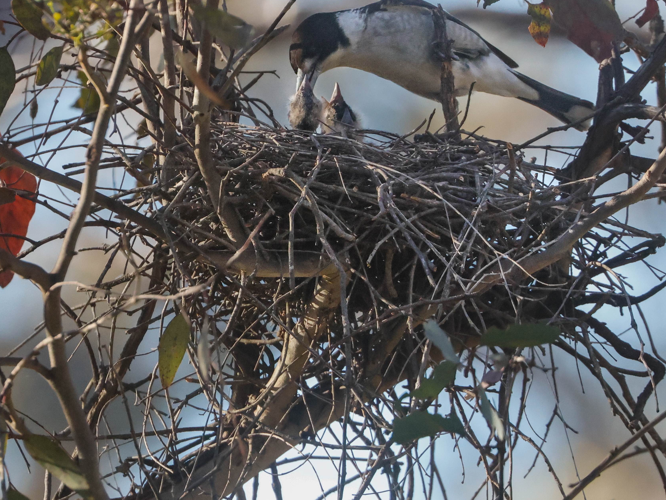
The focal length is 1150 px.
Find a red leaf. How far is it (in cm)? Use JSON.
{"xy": [12, 209], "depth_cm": 99.1}
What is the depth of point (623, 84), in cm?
116.9
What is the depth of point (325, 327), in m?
1.028
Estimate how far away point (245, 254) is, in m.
0.930
